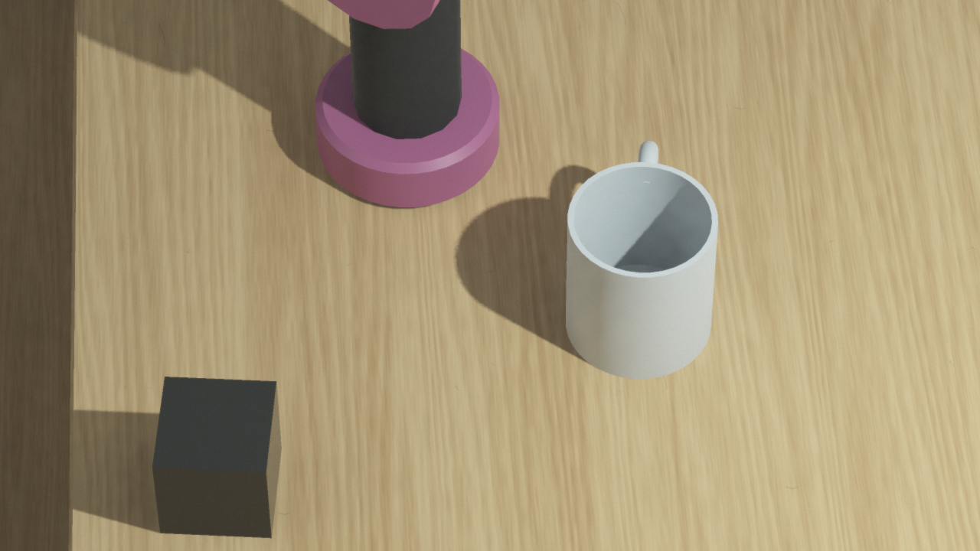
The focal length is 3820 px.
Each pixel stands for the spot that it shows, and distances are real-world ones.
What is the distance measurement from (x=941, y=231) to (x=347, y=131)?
316mm

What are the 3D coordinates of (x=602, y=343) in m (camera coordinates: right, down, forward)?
(0.057, 0.034, 1.929)

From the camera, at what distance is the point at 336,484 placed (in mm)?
1902

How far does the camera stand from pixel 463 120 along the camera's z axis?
2007 mm

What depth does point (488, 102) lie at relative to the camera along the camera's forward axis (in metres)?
2.02

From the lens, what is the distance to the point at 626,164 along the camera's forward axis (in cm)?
192.6

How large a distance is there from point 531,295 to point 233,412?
19.6 centimetres

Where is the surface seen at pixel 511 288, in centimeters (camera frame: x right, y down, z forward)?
(1.1, 0.7, 198.1)

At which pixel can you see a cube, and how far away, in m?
(217, 457), 1.844 m

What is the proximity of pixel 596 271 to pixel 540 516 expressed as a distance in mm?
124

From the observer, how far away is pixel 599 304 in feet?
6.25

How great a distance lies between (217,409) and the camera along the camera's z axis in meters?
1.86

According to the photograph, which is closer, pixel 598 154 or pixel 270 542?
pixel 270 542

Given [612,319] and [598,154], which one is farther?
[598,154]

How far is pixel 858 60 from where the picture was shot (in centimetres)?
208.0

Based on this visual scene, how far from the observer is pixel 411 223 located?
200.8 centimetres

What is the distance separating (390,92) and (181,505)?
9.97 inches
